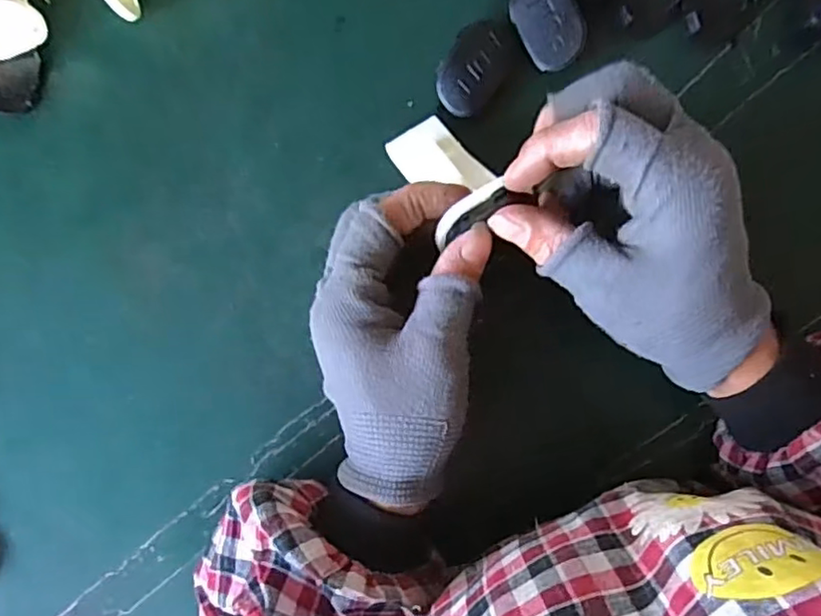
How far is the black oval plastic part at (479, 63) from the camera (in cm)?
30.7
